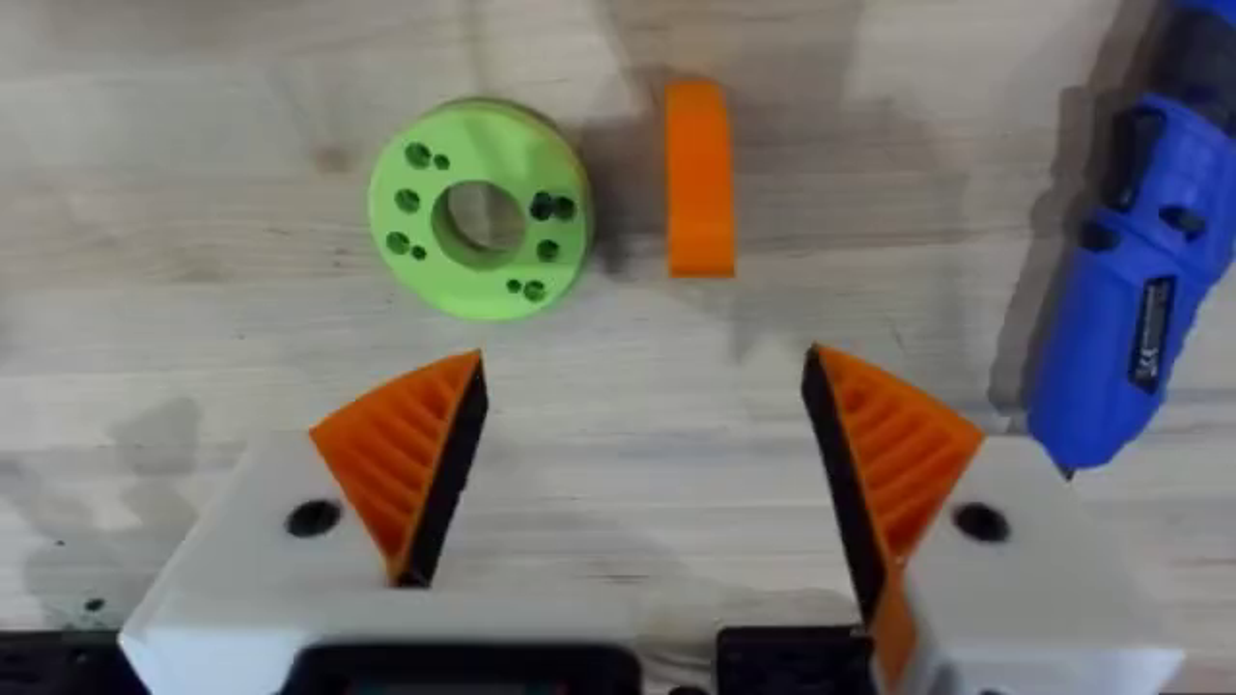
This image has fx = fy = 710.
The true width of the green round disc is 3.4 inches.
The depth of the green round disc is 10.2 inches.
